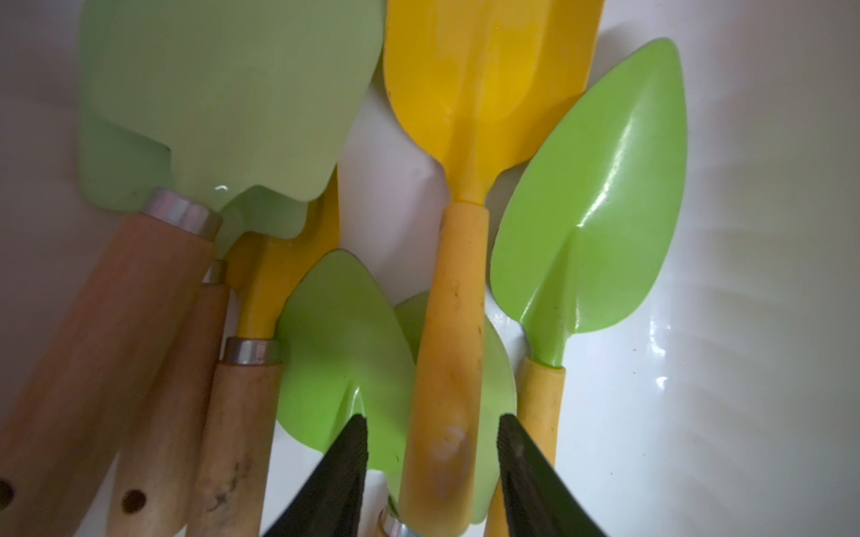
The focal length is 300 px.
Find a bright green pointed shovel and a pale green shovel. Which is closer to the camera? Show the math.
Bright green pointed shovel: at (595, 209), depth ≈ 10.7 cm
Pale green shovel: at (223, 103), depth ≈ 8.6 cm
Comparison: 8.6 < 10.7
Closer: pale green shovel
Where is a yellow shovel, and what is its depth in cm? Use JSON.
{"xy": [458, 279], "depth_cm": 9.8}
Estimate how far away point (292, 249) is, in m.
0.109
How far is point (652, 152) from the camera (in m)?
0.099
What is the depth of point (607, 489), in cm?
15.0
